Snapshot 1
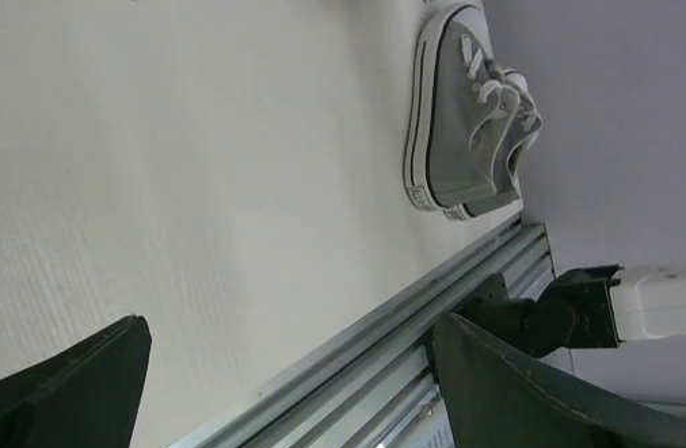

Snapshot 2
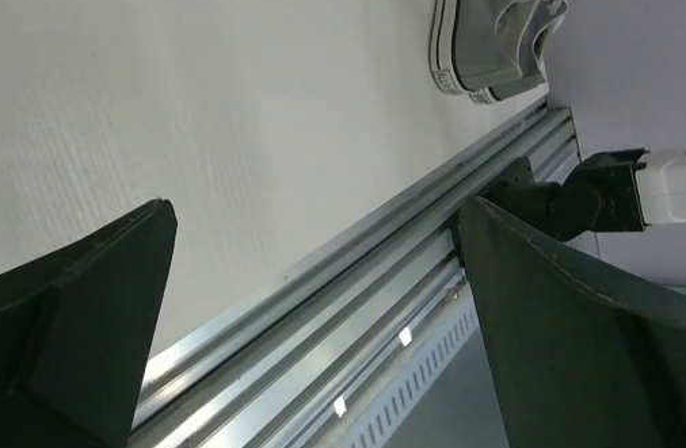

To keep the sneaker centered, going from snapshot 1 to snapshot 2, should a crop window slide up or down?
Up

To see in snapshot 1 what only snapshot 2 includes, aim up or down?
Down

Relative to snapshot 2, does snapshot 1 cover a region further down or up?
Up

